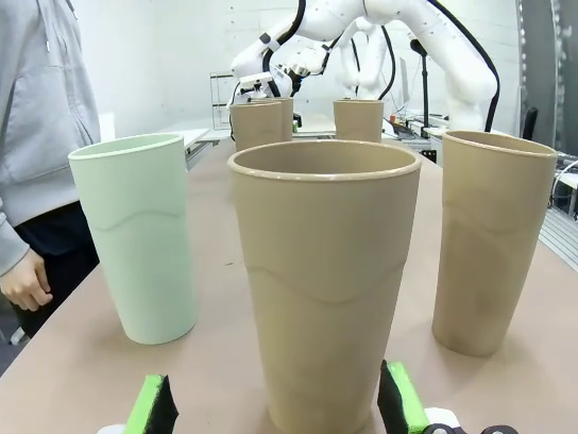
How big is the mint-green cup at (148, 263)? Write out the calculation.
True size: about 17.5 cm
Edges: (123, 138), (164, 342)
Apparent size = sqrt((164 - 123)^2 + (342 - 138)^2) = 208 px
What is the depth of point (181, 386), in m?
0.26
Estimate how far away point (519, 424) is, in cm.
18.8
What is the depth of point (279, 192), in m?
0.14
